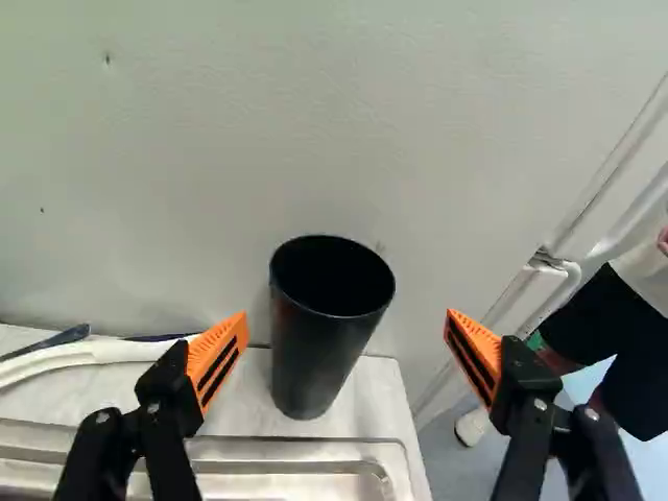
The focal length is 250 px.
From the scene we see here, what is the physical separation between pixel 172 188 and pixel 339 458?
27.2 centimetres

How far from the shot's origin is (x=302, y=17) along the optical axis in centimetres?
13.7

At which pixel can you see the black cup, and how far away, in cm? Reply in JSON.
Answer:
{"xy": [323, 360], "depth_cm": 17.5}

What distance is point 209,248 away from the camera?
220 millimetres

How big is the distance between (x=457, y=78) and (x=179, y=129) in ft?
0.607

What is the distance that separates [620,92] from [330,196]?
0.215 metres

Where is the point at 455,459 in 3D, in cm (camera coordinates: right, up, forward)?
(48.4, -86.1, 106.6)

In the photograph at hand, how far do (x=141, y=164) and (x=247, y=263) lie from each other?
10.6 cm

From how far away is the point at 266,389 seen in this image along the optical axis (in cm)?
26.3

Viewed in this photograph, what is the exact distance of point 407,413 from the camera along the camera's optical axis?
0.908ft

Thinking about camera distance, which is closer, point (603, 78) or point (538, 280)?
point (603, 78)

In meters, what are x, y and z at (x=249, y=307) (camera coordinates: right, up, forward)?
(-0.099, -0.049, 0.264)

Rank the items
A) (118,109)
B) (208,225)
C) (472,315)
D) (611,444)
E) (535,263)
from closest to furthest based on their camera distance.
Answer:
(611,444) < (118,109) < (208,225) < (535,263) < (472,315)

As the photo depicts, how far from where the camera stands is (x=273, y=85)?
6.09 inches

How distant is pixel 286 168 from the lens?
185 mm

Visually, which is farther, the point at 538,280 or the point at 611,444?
the point at 538,280

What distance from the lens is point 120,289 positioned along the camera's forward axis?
0.789ft

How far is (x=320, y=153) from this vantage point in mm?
180
